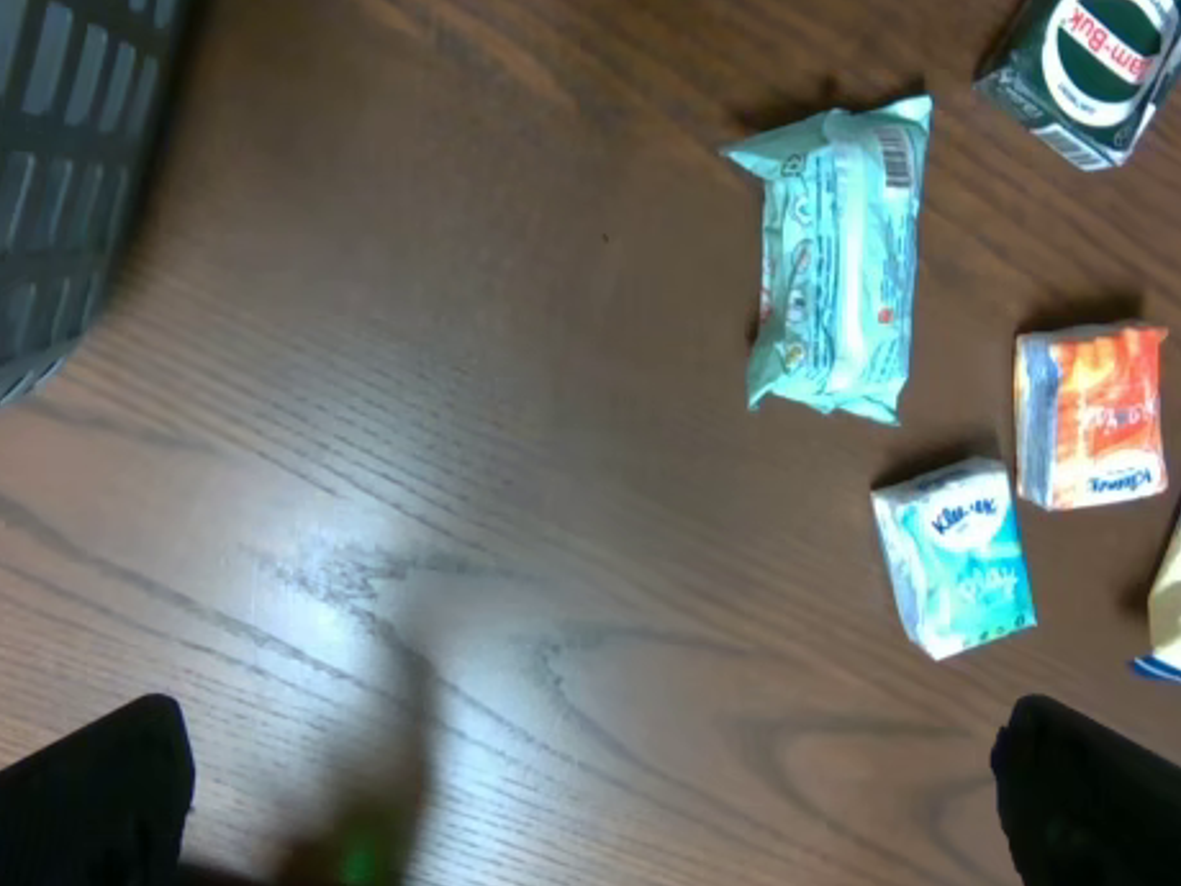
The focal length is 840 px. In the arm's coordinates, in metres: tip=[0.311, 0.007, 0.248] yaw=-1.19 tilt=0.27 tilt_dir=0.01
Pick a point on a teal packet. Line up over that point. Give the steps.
Teal packet: pixel (833, 165)
Going straight down, the gripper lands at: (523, 409)
Offset right in the image ≈ 0.112 m
Offset up in the image ≈ 0.094 m
Image right, in the arm's axes = (cos(yaw), sin(yaw)) = (cos(-1.19), sin(-1.19)) = (0.372, -0.928)
Image up, in the arm's axes = (-sin(yaw), cos(yaw)) = (0.928, 0.372)
Move = offset right * image right + offset up * image up = 0.112 * (0.372, -0.928) + 0.094 * (0.928, 0.372) = (0.129, -0.069) m
Target = tip + move = (0.311, 0.007) + (0.129, -0.069) = (0.440, -0.062) m
Length of the move = sqrt(0.129^2 + (-0.069)^2) = 0.146 m
Already lined up (within 0.02 m)? 0.146 >= 0.02, so no
